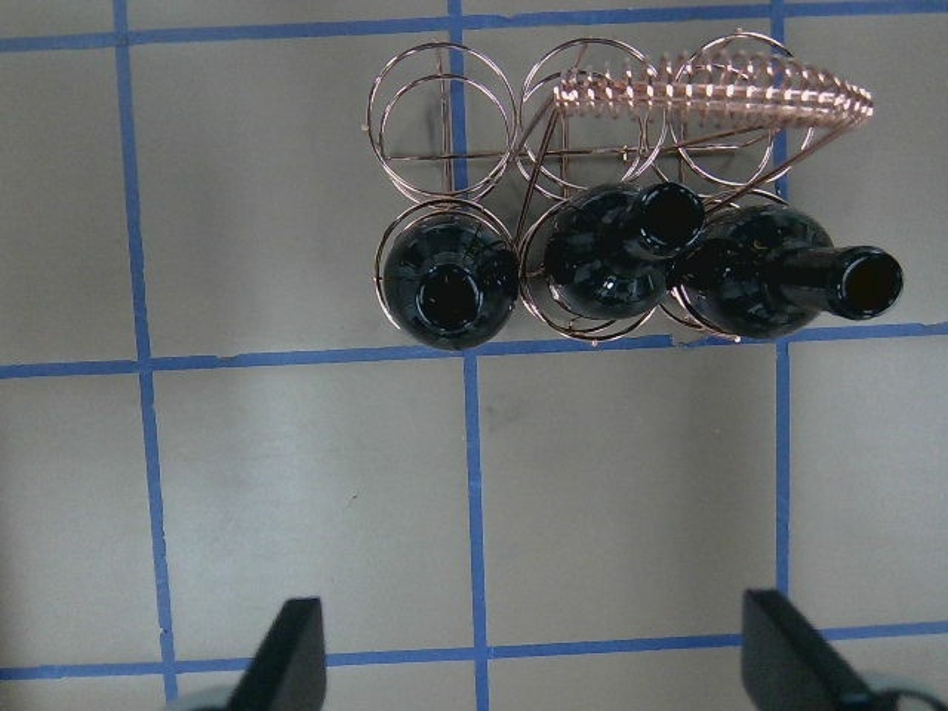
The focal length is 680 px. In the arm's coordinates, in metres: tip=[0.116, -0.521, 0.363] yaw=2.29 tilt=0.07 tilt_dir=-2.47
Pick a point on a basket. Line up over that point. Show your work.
Basket: pixel (711, 98)
Where the gripper would land: (494, 419)
Offset right in the image ≈ 0.053 m
Offset up in the image ≈ 0.127 m
Image right, in the arm's axes = (cos(yaw), sin(yaw)) = (cos(2.29), sin(2.29)) = (-0.659, 0.752)
Image up, in the arm's axes = (-sin(yaw), cos(yaw)) = (-0.752, -0.659)
Move = offset right × image right + offset up × image up = 0.053 × (-0.659, 0.752) + 0.127 × (-0.752, -0.659) = (-0.130, -0.044) m
New position = tip + move = (0.116, -0.521) + (-0.130, -0.044) = (-0.014, -0.565) m
Length of the move = √((-0.130)² + (-0.044)²) = 0.137 m
Already lined up (within 0.02 m)? 0.137 ≥ 0.02, so no
